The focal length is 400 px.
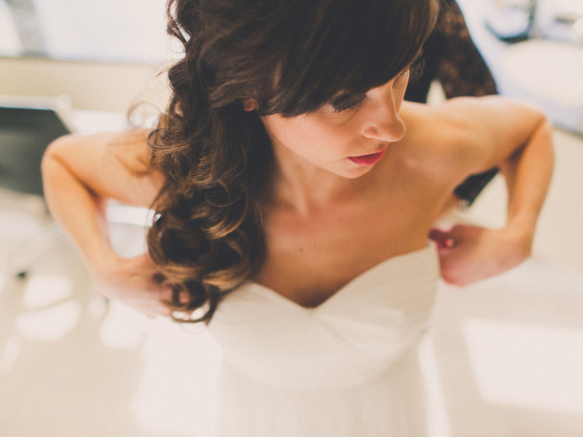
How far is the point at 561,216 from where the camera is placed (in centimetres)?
174

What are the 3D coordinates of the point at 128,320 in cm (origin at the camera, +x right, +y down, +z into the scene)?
(-73, 46, 182)

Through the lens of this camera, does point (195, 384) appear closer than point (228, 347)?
No

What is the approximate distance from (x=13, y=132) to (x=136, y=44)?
3.04 feet

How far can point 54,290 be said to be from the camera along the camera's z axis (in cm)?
195

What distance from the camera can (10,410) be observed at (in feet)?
5.05

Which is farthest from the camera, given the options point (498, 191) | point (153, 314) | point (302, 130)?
point (498, 191)

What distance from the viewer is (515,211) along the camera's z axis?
2.95 ft

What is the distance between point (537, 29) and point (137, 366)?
86.0 inches

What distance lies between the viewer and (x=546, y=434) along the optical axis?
4.66 ft

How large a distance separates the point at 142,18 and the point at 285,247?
1.80 meters

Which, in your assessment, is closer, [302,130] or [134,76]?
[302,130]

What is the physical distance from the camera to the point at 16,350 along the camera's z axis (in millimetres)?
1722

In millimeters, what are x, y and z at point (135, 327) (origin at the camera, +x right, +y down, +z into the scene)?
(-696, 484, 1797)

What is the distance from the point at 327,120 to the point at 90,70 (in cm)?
210

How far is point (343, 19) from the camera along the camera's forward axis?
0.40 meters

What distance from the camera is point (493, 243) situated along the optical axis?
85 cm

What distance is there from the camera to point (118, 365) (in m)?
1.66

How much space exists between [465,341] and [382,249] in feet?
3.74

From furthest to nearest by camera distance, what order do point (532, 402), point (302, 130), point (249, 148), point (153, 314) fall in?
point (532, 402) → point (153, 314) → point (249, 148) → point (302, 130)

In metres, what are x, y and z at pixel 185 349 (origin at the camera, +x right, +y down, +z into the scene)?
(-0.45, 0.55, 1.70)

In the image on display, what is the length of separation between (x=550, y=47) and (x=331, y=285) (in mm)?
1473

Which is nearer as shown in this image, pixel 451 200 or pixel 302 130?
pixel 302 130
